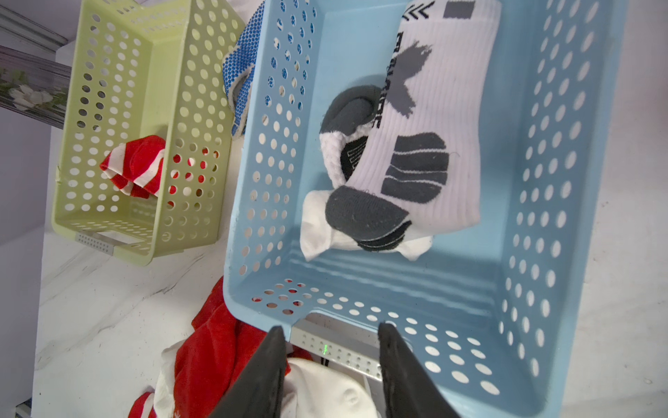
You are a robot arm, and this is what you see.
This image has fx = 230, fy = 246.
Work out how far the blue basket at (542, 217) is from the camera's viewpoint. Tell me briefly.

About 14.1 centimeters.

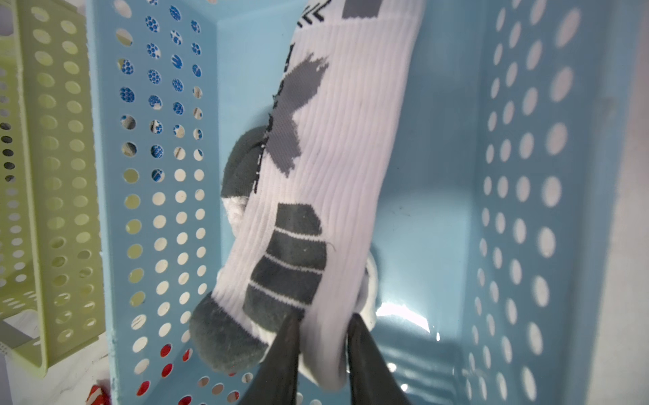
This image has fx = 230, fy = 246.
Work out how far the white sock at (334, 158) is from the camera's viewpoint. Tell me briefly.

About 11.8 centimeters.

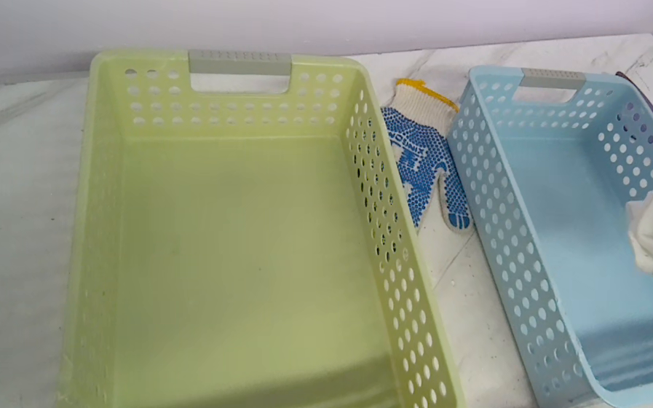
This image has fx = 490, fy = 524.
Work out how far the green basket at (103, 293) is from the camera's viewpoint. Tell me briefly.

About 33.5 centimeters.

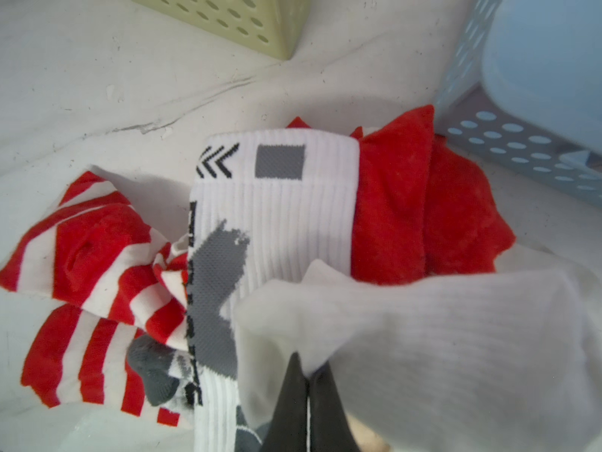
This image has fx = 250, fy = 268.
Work out how far point (196, 71) is from the camera's viewpoint. Tell me briefly.

About 19.3 centimeters.

